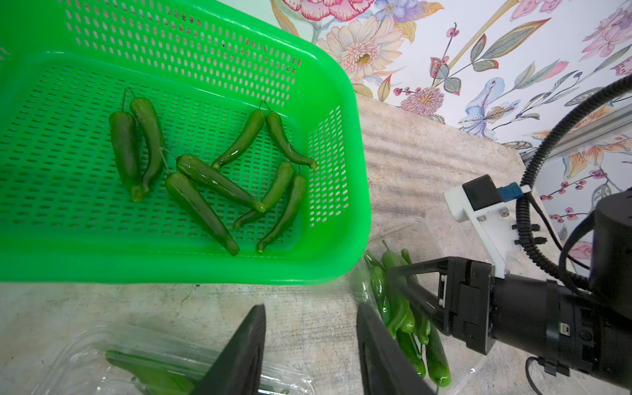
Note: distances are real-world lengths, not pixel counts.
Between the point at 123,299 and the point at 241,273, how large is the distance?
0.432 ft

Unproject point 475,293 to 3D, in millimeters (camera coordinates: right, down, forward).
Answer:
(134, 78, 182)

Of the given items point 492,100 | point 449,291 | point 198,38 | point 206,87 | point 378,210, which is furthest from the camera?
point 492,100

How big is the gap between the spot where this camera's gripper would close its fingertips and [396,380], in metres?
0.043

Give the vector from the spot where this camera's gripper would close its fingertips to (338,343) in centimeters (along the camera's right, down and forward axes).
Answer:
(2.8, 10.9, 15.6)

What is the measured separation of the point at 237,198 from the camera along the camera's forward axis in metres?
0.246

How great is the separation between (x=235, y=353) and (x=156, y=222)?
0.203 meters

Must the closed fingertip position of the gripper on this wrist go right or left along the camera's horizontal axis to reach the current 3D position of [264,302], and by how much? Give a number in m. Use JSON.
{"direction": "left", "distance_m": 0.052}

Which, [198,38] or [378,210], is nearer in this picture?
[198,38]

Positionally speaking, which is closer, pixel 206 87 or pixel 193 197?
pixel 193 197

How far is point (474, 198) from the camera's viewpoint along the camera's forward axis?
0.697 ft

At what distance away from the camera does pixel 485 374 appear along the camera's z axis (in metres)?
0.313

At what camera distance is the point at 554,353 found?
15.4 cm

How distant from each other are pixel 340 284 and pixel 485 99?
485 millimetres

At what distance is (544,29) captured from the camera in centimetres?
35.0

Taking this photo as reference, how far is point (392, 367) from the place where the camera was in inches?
2.45

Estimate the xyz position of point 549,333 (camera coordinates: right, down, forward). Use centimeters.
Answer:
(16.7, 9.4, 15.6)

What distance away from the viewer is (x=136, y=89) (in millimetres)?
261

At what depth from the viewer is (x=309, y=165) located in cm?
28.5

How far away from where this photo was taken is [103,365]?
17.5cm

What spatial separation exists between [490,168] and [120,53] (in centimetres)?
72.5

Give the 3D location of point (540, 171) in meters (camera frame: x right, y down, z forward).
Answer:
(0.678, -0.058, 0.657)

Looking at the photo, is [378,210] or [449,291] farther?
[378,210]

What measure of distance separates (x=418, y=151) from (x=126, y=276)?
18.53 inches

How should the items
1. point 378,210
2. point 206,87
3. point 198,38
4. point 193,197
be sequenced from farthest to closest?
1. point 378,210
2. point 206,87
3. point 198,38
4. point 193,197

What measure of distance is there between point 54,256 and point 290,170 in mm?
207

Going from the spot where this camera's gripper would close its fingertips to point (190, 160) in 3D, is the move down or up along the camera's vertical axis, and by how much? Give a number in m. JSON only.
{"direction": "up", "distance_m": 0.082}
